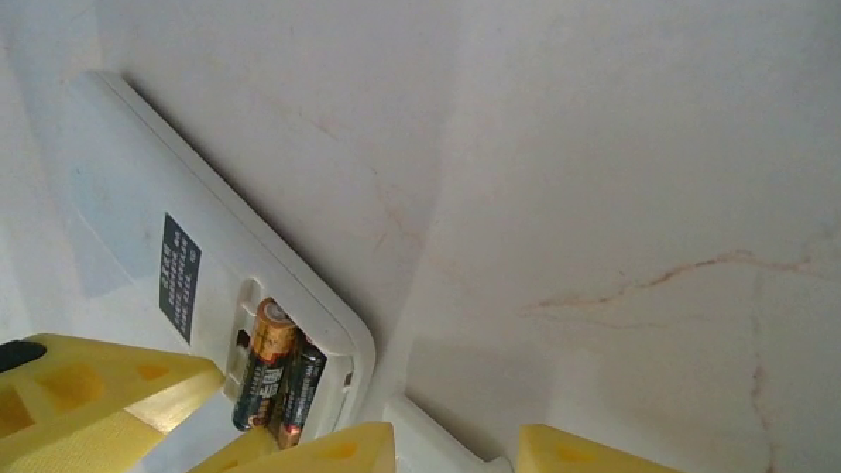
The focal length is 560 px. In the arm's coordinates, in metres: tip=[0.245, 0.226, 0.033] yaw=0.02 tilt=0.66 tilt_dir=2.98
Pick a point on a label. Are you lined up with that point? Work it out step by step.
Label: at (179, 257)
Spot straight below the gripper: (524, 390)
Gap right in the image ≈ -0.095 m
Gap up in the image ≈ 0.011 m
Image right, in the arm's axes = (cos(yaw), sin(yaw)) = (cos(0.02), sin(0.02)) = (1.000, 0.020)
Image up, in the arm's axes = (-sin(yaw), cos(yaw)) = (-0.020, 1.000)
Move = gap right × image right + gap up × image up = -0.095 × (1.000, 0.020) + 0.011 × (-0.020, 1.000) = (-0.095, 0.009) m
New position = tip + move = (0.245, 0.226) + (-0.095, 0.009) = (0.150, 0.235) m
Distance to move = √((-0.095)² + 0.009²) = 0.095 m
Lined up (within 0.02 m)? 0.095 ≥ 0.02, so no
